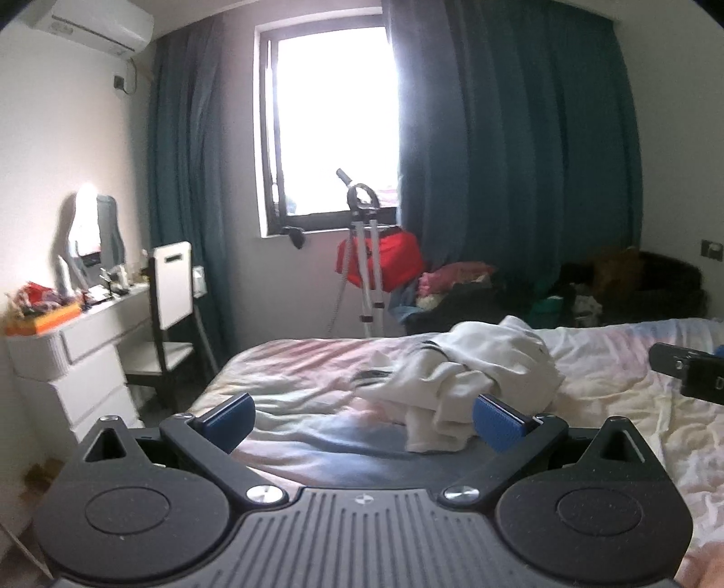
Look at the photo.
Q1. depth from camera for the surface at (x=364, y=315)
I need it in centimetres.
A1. Close to 138.6 cm.

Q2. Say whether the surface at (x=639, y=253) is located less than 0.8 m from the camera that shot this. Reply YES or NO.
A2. NO.

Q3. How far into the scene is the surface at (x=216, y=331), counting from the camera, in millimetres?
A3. I'd estimate 1955 mm.

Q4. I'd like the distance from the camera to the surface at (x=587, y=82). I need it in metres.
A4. Close to 1.326 m.

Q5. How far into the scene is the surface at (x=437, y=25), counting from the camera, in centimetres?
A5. The camera is 133.7 cm from the surface at (x=437, y=25).

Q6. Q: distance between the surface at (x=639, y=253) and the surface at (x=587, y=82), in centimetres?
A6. That's roughly 104.9 cm.

